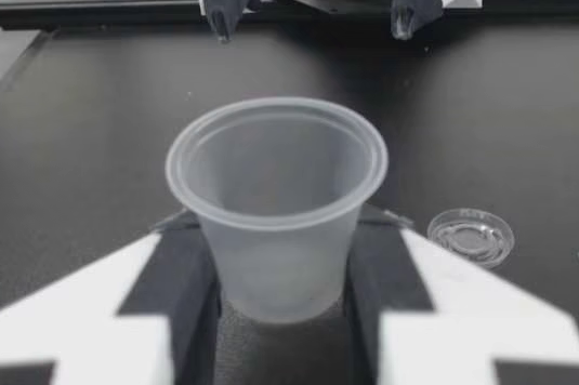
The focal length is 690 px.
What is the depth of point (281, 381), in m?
0.31
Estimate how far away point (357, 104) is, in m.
0.47
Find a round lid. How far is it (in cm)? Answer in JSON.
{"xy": [470, 237], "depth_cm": 35.9}
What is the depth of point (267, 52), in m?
0.55
